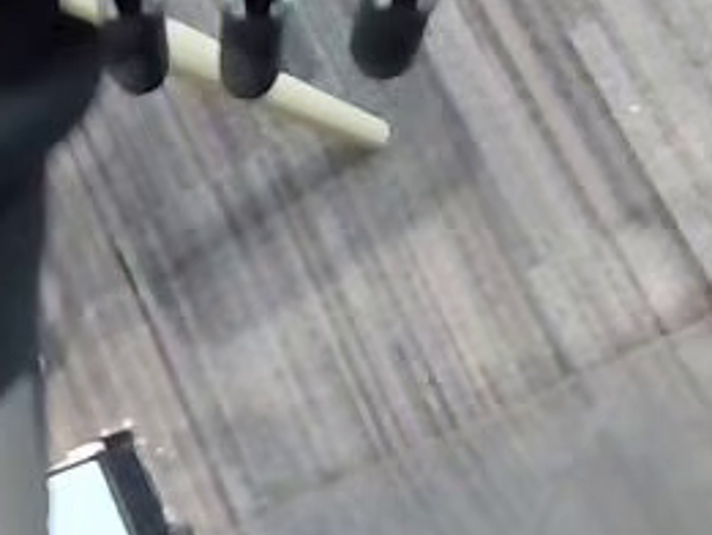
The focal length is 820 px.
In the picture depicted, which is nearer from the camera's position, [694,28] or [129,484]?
[694,28]

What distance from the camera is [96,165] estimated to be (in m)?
0.701

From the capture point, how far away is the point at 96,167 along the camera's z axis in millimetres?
701

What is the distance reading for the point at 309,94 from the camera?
0.509 m

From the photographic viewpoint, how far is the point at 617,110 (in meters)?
0.543

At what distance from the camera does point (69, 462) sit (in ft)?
2.218

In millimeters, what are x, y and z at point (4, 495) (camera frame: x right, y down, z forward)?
(-29, 19, 65)

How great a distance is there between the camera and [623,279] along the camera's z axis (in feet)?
1.813

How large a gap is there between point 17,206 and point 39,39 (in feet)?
0.039

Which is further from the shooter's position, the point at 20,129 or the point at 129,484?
the point at 129,484

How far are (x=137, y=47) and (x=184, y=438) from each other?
57.3cm

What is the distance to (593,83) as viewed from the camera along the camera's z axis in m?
0.547

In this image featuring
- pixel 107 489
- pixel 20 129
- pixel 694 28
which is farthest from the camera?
pixel 107 489

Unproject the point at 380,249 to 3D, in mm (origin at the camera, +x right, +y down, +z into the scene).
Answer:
(16, -14, 609)

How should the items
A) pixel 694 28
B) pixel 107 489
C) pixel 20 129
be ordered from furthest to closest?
pixel 107 489 > pixel 694 28 > pixel 20 129

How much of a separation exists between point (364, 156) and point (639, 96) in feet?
0.609

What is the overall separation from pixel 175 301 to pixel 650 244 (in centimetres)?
36.4

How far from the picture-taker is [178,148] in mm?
668

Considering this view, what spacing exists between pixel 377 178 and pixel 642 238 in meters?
0.179

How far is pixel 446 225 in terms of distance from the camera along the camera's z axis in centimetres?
58.9

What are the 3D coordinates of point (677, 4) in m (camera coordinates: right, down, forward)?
(0.195, -0.163, 0.526)

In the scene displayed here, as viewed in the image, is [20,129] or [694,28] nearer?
[20,129]

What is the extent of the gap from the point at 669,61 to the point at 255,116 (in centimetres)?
29.2
